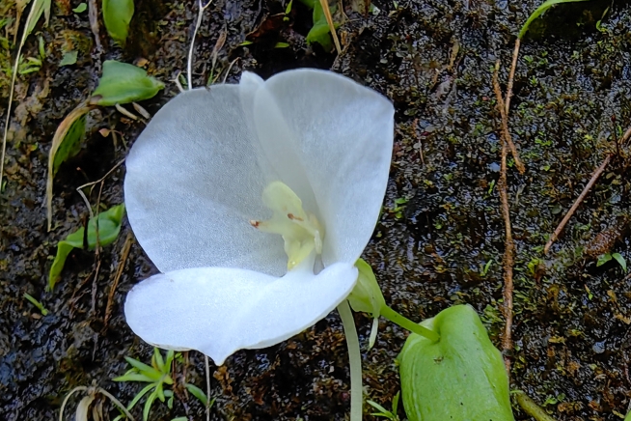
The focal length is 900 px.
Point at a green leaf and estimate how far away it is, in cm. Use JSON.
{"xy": [464, 411], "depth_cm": 17.5}
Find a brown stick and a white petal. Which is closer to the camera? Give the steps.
Brown stick: at (507, 232), depth ≈ 20.9 cm
White petal: at (233, 307), depth ≈ 15.1 cm
Depths: 15.1 < 20.9
Closer: white petal
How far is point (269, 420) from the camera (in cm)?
20.2
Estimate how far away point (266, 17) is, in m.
0.24
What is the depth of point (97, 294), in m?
0.22
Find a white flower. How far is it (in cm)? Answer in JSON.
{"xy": [254, 207], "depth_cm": 17.1}
